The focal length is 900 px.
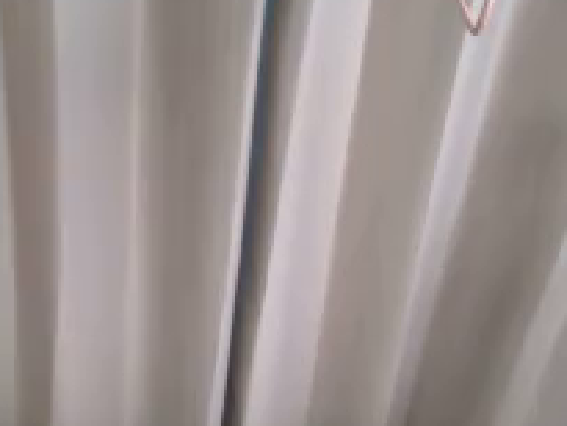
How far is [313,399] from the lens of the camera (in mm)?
1311

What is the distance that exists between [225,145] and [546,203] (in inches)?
16.23

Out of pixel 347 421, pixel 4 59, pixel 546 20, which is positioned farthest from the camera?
pixel 347 421

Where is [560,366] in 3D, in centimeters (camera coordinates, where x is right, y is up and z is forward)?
(41.2, -23.3, 138.6)

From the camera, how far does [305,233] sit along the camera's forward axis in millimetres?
1073

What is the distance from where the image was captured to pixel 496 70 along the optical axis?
105.6 cm

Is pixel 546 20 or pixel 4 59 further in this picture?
pixel 546 20

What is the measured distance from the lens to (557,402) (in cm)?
142.6

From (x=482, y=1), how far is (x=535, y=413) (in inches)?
30.82

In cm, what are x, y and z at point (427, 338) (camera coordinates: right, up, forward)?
(20.2, -18.2, 131.5)

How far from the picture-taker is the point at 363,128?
1.05 meters

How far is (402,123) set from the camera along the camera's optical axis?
102.3 cm

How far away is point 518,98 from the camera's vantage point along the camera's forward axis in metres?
1.08

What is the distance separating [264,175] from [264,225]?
0.06 meters

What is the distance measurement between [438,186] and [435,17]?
0.19 meters

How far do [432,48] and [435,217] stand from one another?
0.22 m

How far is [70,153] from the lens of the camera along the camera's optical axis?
0.94 m

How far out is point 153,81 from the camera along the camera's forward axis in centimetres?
97.4

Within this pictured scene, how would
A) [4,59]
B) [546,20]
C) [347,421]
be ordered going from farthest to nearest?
[347,421] → [546,20] → [4,59]

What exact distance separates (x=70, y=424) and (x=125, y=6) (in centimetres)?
56.7

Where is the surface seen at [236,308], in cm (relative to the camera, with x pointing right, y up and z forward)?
(-6.1, -11.8, 110.9)

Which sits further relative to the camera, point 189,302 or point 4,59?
point 189,302
